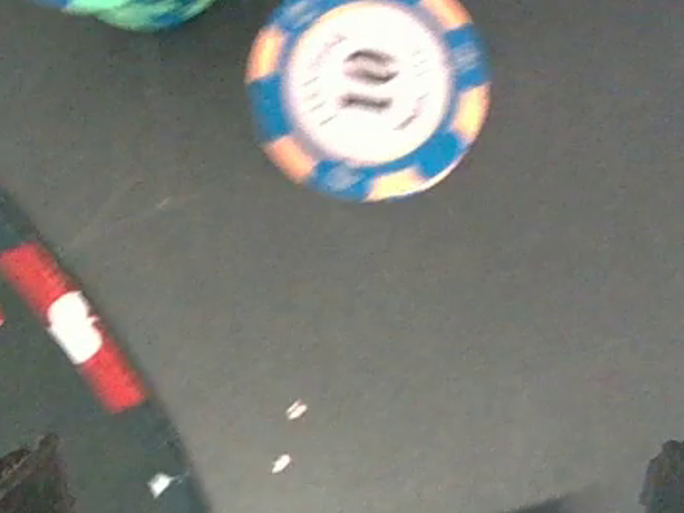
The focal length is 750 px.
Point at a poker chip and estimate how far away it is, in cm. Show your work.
Pixel: (366, 77)
Edges: (248, 82), (487, 82)
Span in pixels = 487 − 248 = 239 px
Real span ≈ 4.1 cm
Depth = focal length × real span / span in pixels = 750 × 4.1 / 239 = 12.9 cm
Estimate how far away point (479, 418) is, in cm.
18.6
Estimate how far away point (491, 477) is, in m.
0.19
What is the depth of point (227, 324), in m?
0.18
